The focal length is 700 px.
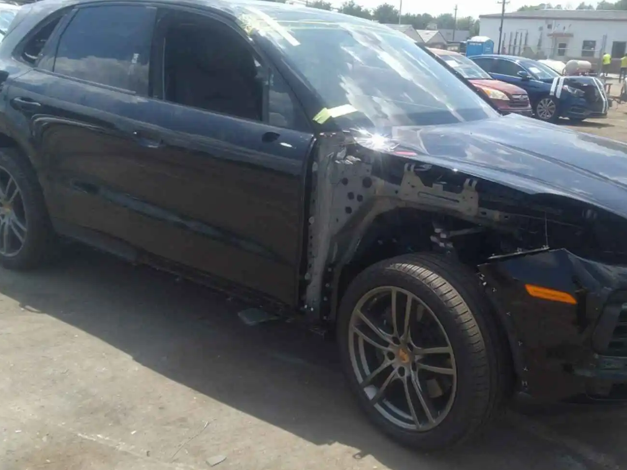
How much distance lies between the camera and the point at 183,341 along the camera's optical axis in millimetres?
4023

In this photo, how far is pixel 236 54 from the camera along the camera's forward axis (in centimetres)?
358

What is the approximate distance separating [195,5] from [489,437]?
265 cm

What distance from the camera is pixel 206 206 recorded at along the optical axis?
11.8 feet

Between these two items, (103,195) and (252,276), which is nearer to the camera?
(252,276)

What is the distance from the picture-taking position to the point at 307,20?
385 cm

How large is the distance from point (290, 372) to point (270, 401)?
12.6 inches

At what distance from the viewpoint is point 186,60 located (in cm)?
381

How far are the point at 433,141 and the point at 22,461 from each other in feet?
7.16

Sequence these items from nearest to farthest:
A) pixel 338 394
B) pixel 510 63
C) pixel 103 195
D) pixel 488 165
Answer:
pixel 488 165, pixel 338 394, pixel 103 195, pixel 510 63

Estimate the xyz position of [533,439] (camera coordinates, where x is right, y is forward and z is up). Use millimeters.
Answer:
(997, 3121, -931)

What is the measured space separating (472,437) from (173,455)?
1242 millimetres

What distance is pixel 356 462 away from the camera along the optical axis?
2.93 meters

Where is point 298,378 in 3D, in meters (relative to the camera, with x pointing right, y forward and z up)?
(-0.07, 3.63, -0.74)

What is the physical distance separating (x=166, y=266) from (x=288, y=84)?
1.29 metres

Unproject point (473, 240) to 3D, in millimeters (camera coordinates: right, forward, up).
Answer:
(639, 2763, -20)

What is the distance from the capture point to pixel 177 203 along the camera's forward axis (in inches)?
147

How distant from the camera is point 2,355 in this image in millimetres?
3845

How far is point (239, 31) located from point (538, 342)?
210 centimetres

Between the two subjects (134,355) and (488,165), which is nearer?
(488,165)

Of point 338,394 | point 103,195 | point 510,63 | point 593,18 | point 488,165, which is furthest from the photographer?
point 593,18

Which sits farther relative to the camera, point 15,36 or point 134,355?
point 15,36

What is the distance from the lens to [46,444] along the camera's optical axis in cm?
306
